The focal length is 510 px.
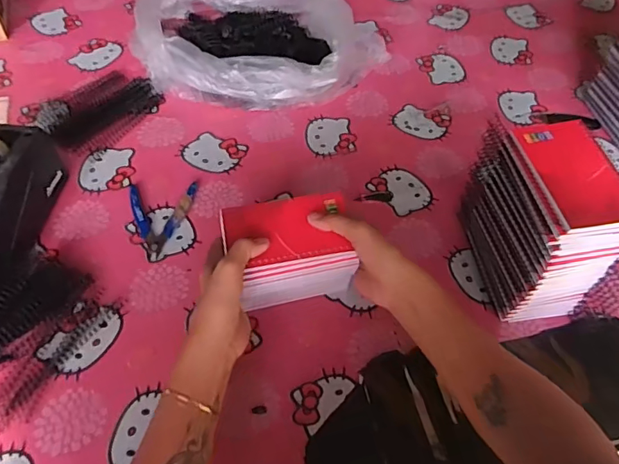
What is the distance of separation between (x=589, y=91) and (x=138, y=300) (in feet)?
2.498

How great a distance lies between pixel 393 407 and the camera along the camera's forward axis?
53.5 centimetres

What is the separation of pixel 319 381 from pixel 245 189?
11.40 inches

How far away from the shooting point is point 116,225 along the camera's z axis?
669mm

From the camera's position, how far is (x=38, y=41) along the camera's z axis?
35.86 inches

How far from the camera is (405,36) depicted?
925 mm

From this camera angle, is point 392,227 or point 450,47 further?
point 450,47

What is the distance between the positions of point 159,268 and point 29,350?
0.160 m

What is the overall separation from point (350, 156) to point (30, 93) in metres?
0.526

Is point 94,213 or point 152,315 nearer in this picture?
point 152,315

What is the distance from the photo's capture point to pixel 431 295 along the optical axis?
479 mm

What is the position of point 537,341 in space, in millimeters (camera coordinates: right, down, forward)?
(266, 128, 580)

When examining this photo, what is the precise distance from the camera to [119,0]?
0.991 meters

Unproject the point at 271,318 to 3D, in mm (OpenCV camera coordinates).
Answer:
(-43, 100, 594)

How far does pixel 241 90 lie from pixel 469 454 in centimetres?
57.0

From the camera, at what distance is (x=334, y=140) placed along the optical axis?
76.0 centimetres

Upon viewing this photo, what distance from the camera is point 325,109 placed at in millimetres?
799

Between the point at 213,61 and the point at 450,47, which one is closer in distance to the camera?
the point at 213,61

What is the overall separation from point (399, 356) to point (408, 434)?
8.4 cm

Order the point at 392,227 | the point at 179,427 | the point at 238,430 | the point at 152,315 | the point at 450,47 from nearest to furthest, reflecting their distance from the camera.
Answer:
the point at 179,427 < the point at 238,430 < the point at 152,315 < the point at 392,227 < the point at 450,47

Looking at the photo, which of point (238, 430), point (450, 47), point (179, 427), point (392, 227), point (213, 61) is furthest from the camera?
point (450, 47)

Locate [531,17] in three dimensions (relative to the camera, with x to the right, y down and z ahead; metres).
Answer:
(0.437, -0.422, 0.963)

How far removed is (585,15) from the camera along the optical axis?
3.224 ft
